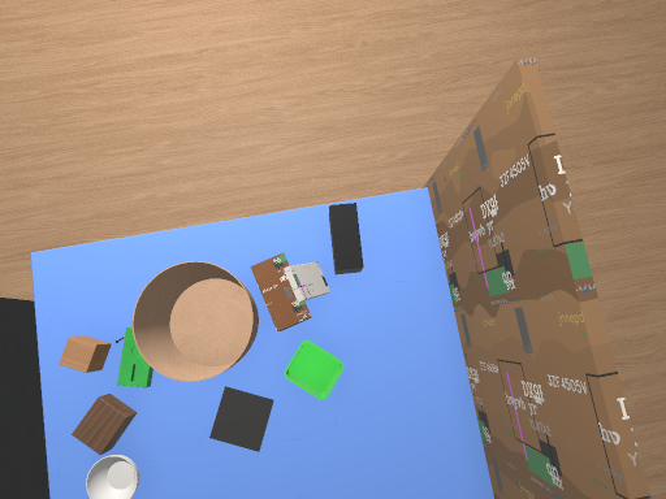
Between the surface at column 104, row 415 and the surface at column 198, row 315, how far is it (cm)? 23
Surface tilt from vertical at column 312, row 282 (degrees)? 28
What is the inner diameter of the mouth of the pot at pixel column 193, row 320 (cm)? 18
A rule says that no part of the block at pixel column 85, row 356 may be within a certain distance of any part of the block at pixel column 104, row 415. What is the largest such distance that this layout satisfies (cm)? 5
